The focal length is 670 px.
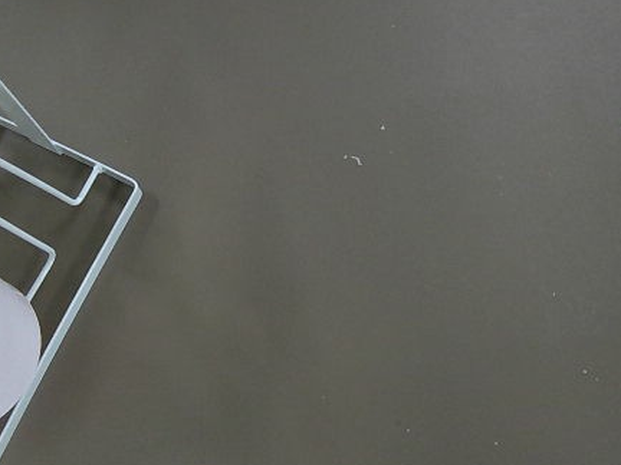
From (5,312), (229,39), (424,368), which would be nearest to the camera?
(5,312)

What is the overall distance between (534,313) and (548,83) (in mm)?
142

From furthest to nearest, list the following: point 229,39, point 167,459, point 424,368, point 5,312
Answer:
1. point 229,39
2. point 424,368
3. point 167,459
4. point 5,312

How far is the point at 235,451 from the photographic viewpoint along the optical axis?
1.171 ft

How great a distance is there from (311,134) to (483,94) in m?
0.108

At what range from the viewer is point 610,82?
1.398 feet

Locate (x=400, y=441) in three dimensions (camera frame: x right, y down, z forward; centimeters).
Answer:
(4.9, 11.4, 36.5)

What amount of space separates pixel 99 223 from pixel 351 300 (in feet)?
0.496

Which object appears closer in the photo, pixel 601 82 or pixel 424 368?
pixel 424 368

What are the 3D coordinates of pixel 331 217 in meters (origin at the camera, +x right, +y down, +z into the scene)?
(0.012, -0.009, 0.392)

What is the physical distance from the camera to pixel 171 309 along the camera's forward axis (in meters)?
0.372

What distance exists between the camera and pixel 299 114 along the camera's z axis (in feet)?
1.333

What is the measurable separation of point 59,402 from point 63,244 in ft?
0.291

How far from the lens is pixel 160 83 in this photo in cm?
40.4

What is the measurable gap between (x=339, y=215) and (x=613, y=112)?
7.06 inches

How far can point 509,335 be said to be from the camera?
38.4cm

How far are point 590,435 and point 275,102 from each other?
261mm

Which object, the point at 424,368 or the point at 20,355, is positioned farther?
the point at 424,368

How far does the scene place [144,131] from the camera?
15.59 inches

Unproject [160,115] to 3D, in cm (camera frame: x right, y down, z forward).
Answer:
(-9.0, -7.0, 39.9)

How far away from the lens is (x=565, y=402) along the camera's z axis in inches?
14.87

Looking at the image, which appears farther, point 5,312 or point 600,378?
point 600,378

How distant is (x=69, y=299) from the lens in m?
0.367
